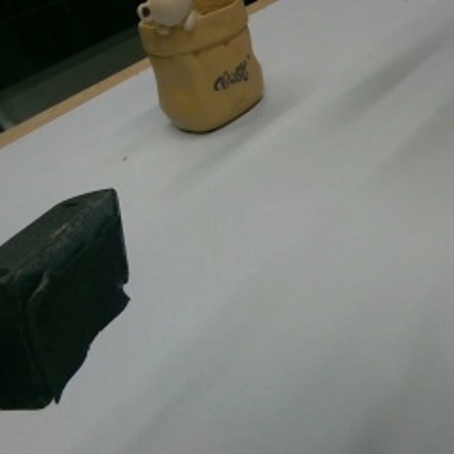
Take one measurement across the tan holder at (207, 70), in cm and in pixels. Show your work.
True span ~ 7.4 cm
Edges: (157, 80), (254, 56)
Apparent span = sqrt((254 - 157)**2 + (80 - 56)**2) = 100 px
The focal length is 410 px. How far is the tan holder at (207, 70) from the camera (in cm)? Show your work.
Depth = focal length * true span / apparent span = 410 * 7.4 / 100 = 30.3 cm
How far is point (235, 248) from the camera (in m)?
0.215
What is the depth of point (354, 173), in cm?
24.1
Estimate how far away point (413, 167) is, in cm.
23.4
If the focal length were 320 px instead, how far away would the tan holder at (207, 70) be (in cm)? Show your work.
Depth = focal length * true span / apparent span = 320 * 7.4 / 100 = 23.7 cm
